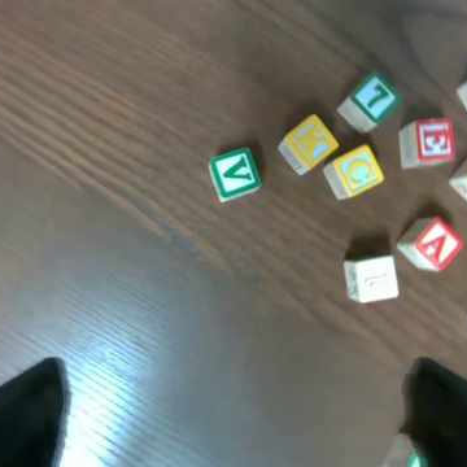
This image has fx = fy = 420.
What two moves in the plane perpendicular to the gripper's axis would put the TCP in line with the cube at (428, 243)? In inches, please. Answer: 5.7 inches right, 2.8 inches down
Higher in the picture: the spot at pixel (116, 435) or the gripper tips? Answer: the gripper tips
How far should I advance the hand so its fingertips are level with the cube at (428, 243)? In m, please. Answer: roughly 0.207 meters
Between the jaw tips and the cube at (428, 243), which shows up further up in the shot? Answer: the cube at (428, 243)
